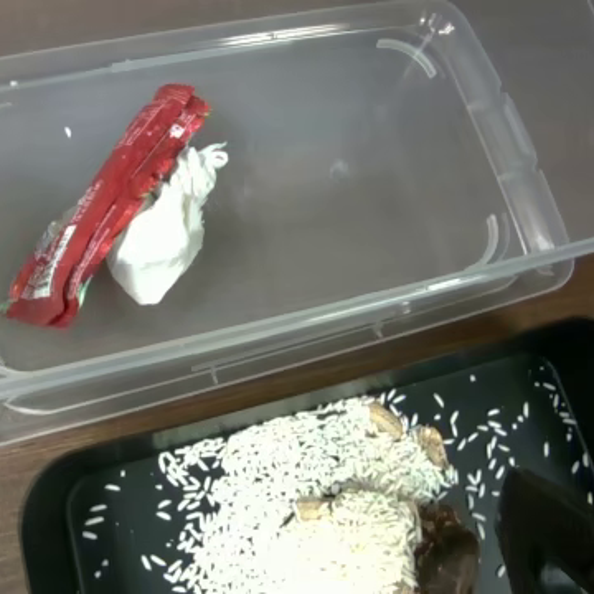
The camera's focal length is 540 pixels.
[request] lateral offset of the black tray located at (x=565, y=365) from the gripper fingers? (in mm) No need to be exact.
[reply] Right 160 mm.
[request] sideways move needed to align with the red wrapper located at (x=48, y=289)? (in mm) No need to be exact.
[reply] Left 75 mm.
[request] what is distance of the red wrapper located at (x=48, y=289) to the camera
(in mm) No need to be exact.
[reply] ~207 mm.
[request] Moving forward 300 mm along where it's aimed, does the hand stay short of the black tray located at (x=565, y=365)? (Y/N)
[reply] N.
